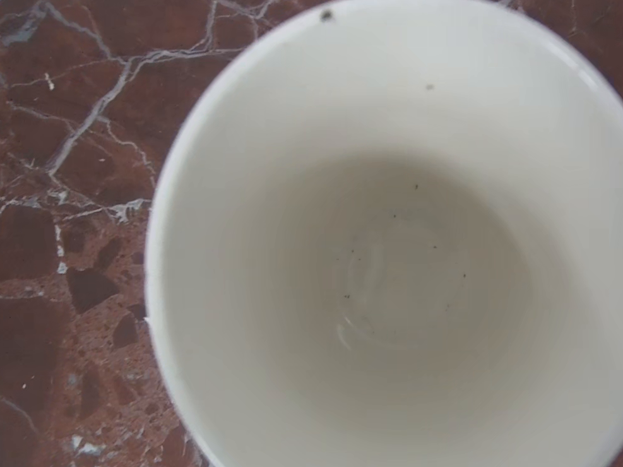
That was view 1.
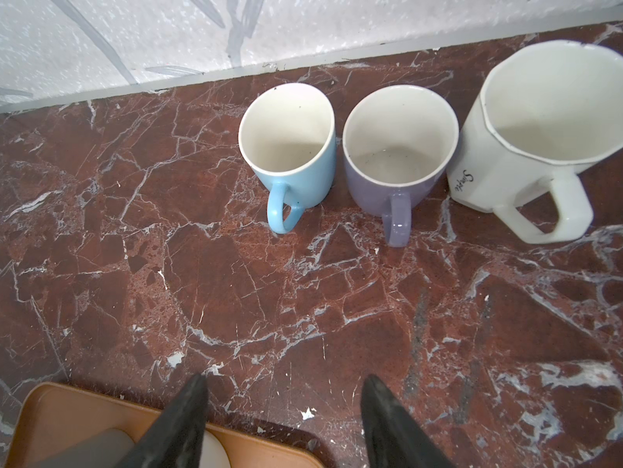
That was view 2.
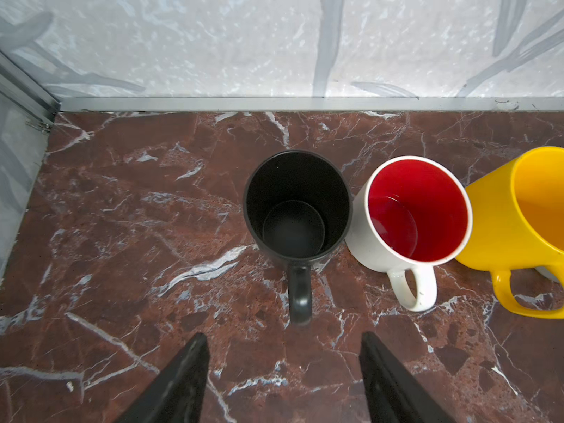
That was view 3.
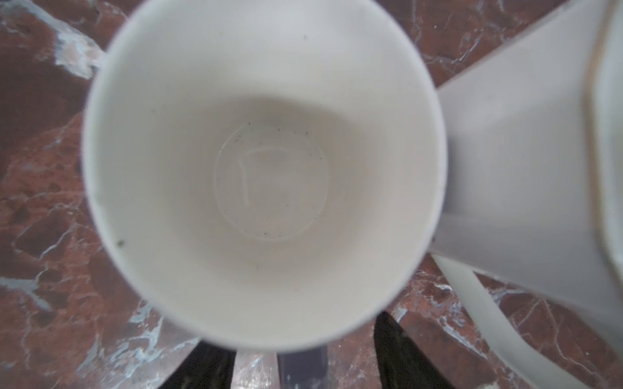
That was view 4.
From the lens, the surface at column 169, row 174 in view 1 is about 71 mm away.
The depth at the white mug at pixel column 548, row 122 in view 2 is 235 mm.
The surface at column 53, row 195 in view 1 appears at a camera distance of 286 mm.
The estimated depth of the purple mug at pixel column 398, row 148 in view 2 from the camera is 299 mm.
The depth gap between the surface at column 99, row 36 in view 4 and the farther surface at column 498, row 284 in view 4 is 50 mm.
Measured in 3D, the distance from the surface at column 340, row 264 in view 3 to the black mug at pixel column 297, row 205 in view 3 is 75 mm.
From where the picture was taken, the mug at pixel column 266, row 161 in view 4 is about 129 mm away.
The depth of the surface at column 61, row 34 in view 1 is 310 mm.
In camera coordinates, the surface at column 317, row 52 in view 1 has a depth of 72 mm.
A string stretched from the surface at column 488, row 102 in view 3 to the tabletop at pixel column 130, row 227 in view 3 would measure 491 mm.
